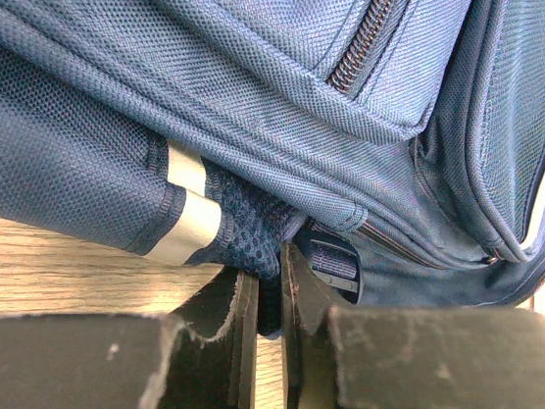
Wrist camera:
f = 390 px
How far does the spot at (165, 173) lie from the point of view of this shot in centimetres? Answer in JSON. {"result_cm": 10.0}
Which of these two is further from the camera: the spot at (421, 280), the spot at (53, 186)? Answer in JSON. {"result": "spot at (421, 280)"}
What's the camera depth reading for the spot at (316, 71) in centimetres? Answer in JSON. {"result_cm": 9.7}
Estimate the camera's range to the spot at (294, 243). Use centimetres. Answer in JSON. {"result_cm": 14.6}
Compute the depth of the spot at (115, 38) in camera coordinates. Use centimetres. Answer in JSON. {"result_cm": 8.0}
Estimate how far from the lens the spot at (62, 103) is. Use centimetres. Answer in JSON. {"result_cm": 8.7}
